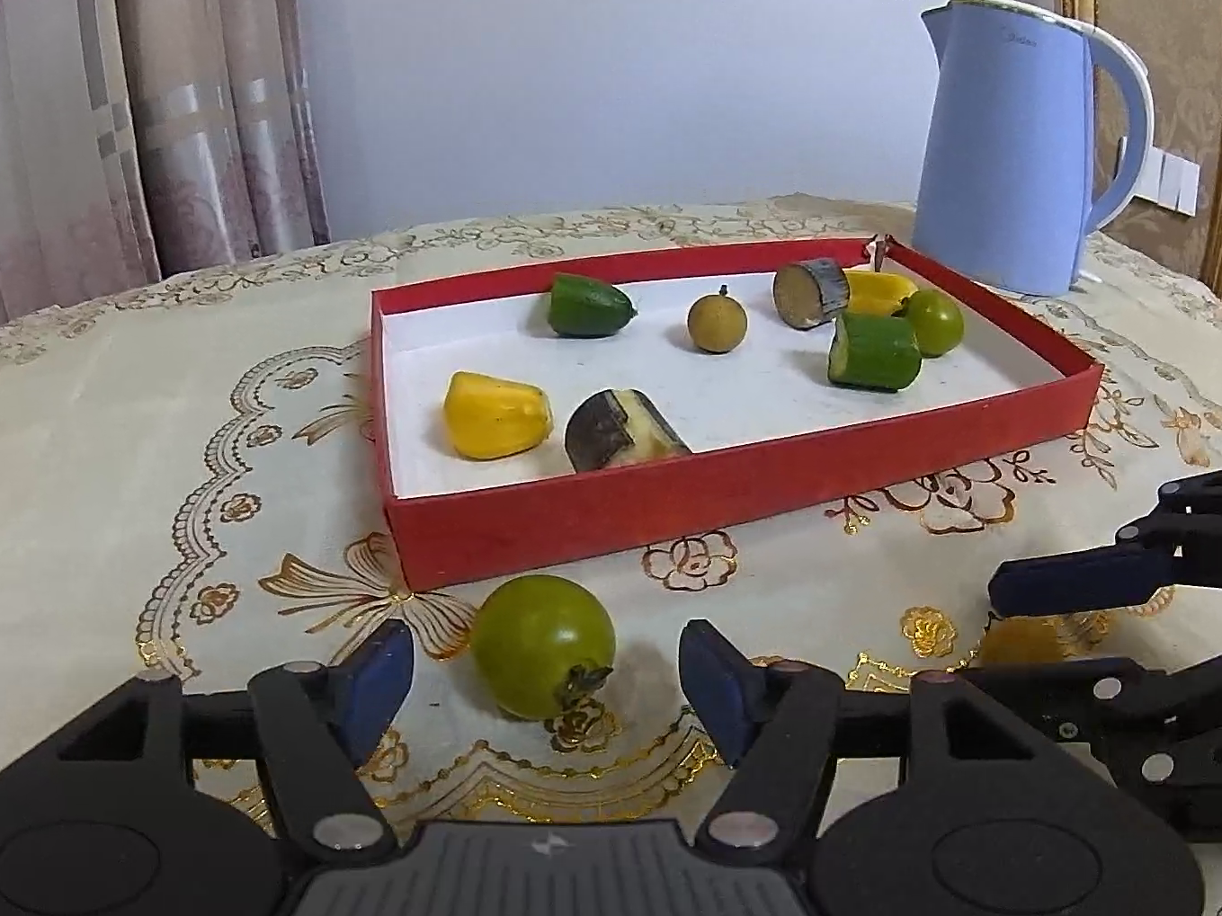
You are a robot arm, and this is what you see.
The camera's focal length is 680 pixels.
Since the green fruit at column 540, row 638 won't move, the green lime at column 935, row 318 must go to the left in the image to meet it.
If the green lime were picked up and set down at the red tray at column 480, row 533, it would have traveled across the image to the left.
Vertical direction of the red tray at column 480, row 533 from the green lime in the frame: down
